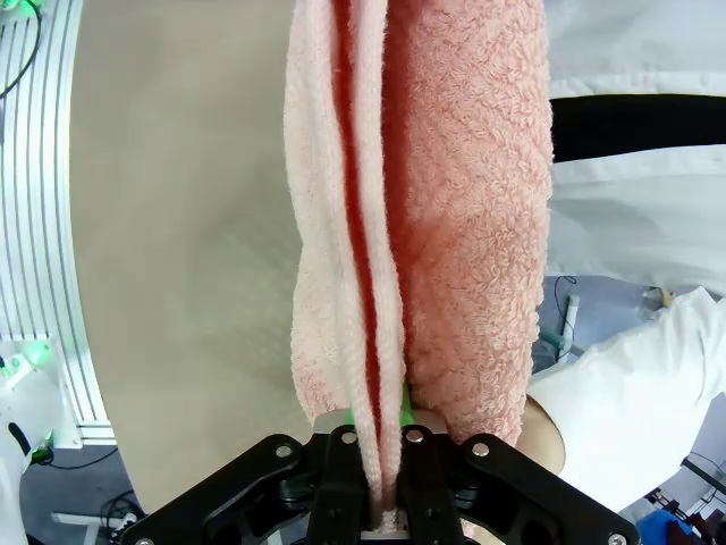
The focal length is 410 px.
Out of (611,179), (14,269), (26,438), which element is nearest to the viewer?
(611,179)

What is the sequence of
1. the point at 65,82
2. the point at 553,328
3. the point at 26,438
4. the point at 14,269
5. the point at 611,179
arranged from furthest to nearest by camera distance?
the point at 553,328 → the point at 14,269 → the point at 65,82 → the point at 26,438 → the point at 611,179

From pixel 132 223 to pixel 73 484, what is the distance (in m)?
1.763

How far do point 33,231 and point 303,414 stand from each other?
1.861 ft

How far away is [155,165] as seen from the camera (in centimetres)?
46.7

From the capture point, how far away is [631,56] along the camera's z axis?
0.344m

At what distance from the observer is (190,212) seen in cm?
49.7

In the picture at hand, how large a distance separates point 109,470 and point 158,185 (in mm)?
1643

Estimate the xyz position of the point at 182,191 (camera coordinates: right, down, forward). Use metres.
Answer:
(-0.236, -0.115, 0.486)

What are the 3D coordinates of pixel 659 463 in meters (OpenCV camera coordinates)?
(1.092, 0.680, 1.130)

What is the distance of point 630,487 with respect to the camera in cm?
108.8

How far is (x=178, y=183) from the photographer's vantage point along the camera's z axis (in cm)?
48.3

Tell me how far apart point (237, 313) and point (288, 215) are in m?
0.153

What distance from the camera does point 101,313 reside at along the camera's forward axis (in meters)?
0.489

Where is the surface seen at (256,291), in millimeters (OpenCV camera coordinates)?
(-148, 15, 549)

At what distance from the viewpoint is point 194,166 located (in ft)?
1.586

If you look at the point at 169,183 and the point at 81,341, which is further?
the point at 81,341

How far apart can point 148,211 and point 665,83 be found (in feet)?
2.076

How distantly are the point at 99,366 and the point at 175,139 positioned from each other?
1.118ft

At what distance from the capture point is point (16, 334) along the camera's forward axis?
564 millimetres

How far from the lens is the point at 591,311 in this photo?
6.596 ft

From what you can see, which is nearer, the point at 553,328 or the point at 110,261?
the point at 110,261

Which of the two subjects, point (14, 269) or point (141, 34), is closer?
point (141, 34)
